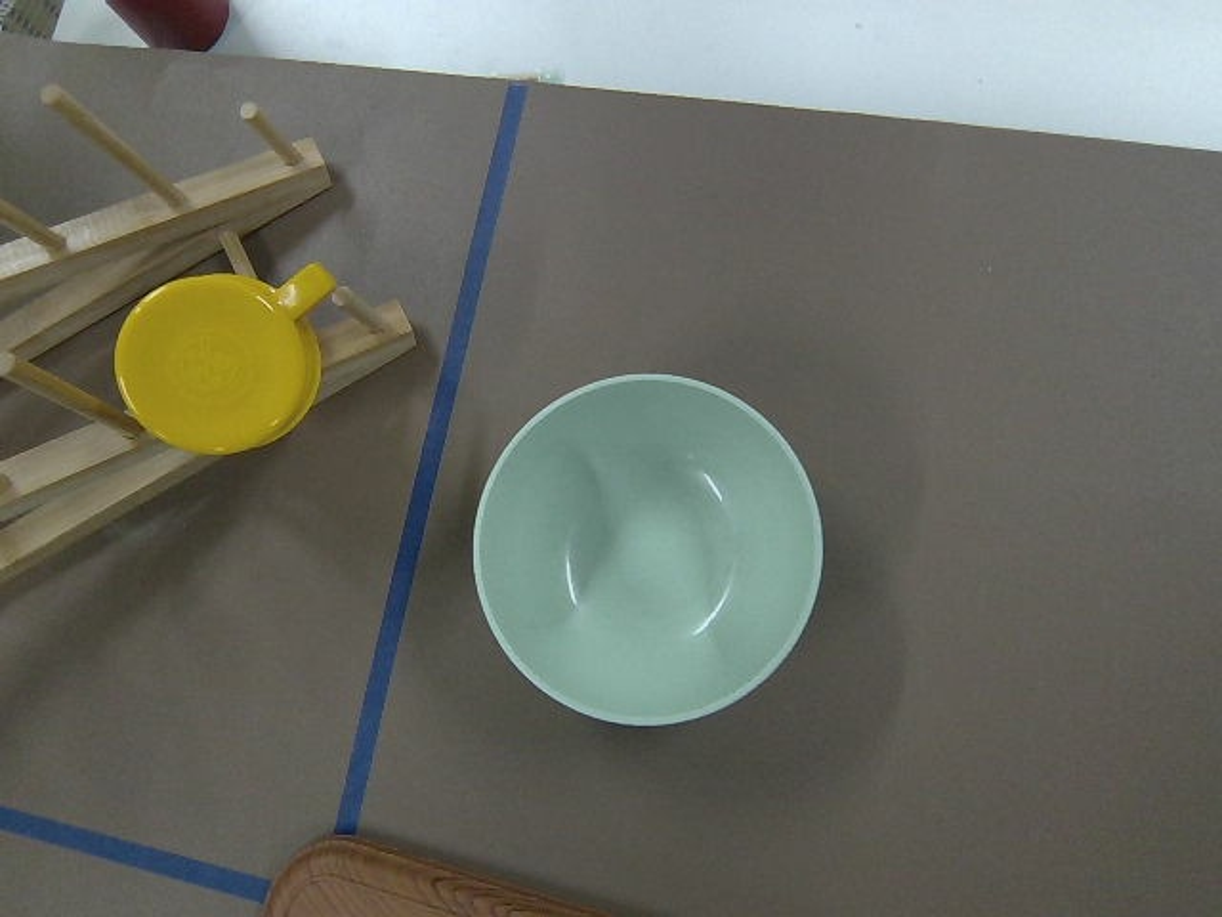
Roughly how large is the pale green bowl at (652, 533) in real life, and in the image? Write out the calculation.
True size: about 13.3 cm
Opposite edges: (634, 724), (661, 376)
Apparent size = sqrt((661 - 634)^2 + (724 - 376)^2) = 349 px
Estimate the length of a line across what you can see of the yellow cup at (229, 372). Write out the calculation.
True size: about 6.5 cm
Opposite edges: (219, 276), (238, 450)
Apparent size = sqrt((238 - 219)^2 + (450 - 276)^2) = 175 px
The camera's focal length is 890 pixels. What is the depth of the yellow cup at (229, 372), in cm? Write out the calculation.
Depth = focal length * true size / apparent size = 890 * 6.5 / 175 = 33.1 cm
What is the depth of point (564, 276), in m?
0.426
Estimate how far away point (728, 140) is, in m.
0.429
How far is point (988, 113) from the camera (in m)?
0.478
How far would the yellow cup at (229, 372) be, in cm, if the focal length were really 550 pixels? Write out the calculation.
Depth = focal length * true size / apparent size = 550 * 6.5 / 175 = 20.4 cm
